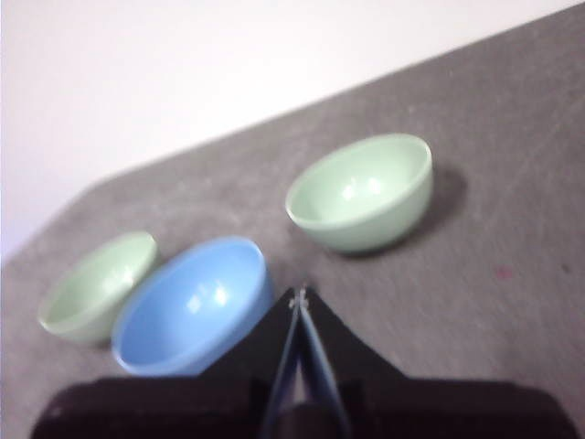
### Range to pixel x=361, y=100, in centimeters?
The estimated depth of pixel x=361, y=100 from the camera is 69.1 cm.

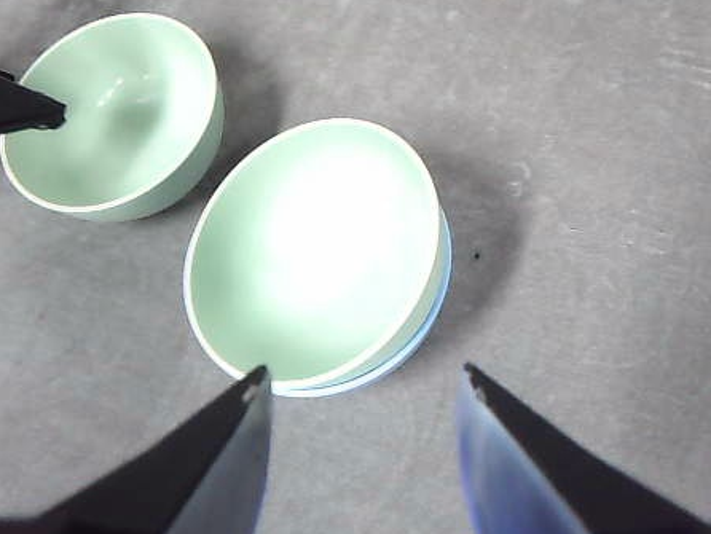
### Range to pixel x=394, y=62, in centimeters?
The estimated depth of pixel x=394, y=62 from the camera is 45.0 cm.

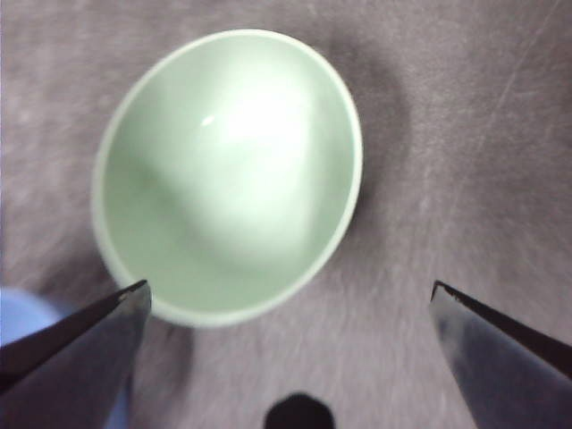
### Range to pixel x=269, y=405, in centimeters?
The estimated depth of pixel x=269, y=405 from the camera is 21.4 cm.

